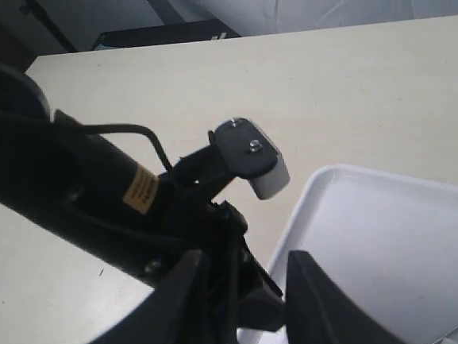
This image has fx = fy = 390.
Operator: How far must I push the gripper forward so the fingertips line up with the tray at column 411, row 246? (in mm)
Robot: 193 mm
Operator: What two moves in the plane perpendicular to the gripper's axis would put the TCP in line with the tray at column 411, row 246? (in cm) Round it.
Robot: right by 14 cm / down by 11 cm
